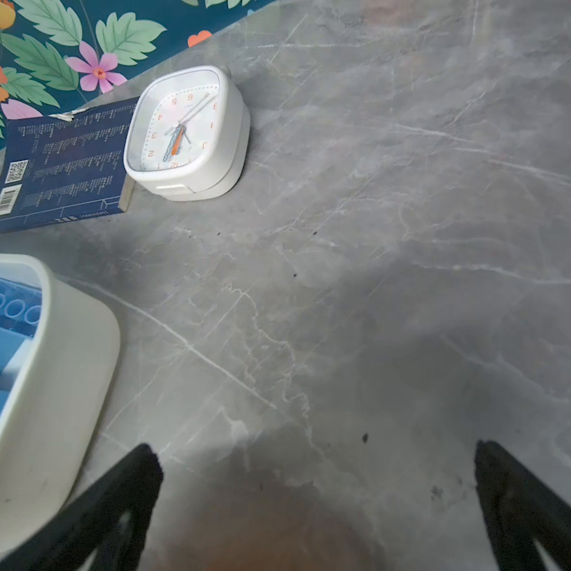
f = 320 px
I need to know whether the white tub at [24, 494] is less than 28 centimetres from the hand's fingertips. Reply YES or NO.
YES
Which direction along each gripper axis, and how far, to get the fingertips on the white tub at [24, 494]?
14.9 centimetres to the left, 8.2 centimetres down and 4.0 centimetres forward
